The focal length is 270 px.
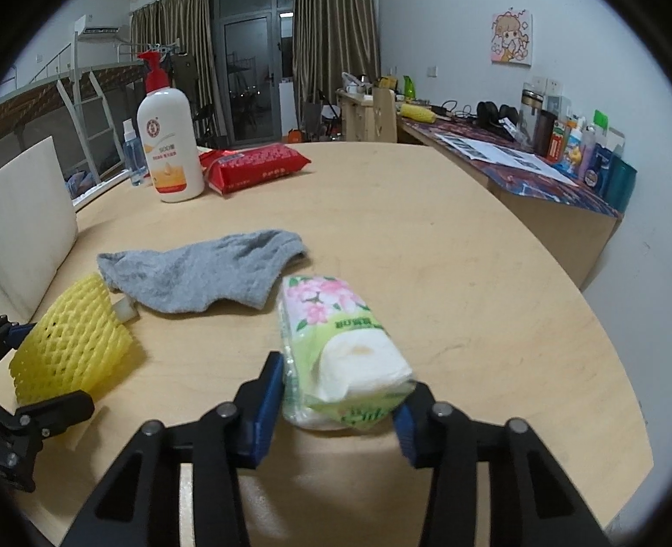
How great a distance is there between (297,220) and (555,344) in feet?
0.761

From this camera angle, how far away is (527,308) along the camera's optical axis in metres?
0.157

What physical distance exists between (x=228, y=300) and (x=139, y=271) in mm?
87

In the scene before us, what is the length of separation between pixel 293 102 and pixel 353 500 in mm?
3773

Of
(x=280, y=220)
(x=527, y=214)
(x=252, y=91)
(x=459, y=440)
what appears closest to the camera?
(x=459, y=440)

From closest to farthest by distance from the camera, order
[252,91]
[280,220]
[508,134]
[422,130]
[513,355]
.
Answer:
[513,355], [280,220], [422,130], [508,134], [252,91]

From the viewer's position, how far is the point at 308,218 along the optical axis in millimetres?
238

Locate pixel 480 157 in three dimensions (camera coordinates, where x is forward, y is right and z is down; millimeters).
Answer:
(443, 288, -238)

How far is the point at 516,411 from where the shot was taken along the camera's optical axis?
0.338 ft

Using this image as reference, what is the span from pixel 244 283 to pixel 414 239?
138mm

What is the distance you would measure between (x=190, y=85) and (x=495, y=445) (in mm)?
3826

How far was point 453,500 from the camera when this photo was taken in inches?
1.57

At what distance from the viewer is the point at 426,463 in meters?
0.062

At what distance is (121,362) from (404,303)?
0.186 metres

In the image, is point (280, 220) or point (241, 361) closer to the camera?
point (241, 361)

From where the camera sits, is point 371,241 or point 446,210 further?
point 446,210

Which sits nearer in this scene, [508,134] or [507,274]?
[507,274]

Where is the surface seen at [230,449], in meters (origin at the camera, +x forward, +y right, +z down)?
(0.060, -0.031, 0.050)

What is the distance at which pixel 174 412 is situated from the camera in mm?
103

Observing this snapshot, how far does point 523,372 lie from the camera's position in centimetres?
12.0

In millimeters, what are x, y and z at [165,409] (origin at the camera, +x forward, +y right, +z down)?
(104, -88, 68)

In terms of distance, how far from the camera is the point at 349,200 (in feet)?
0.876

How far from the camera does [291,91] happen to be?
2.877 meters
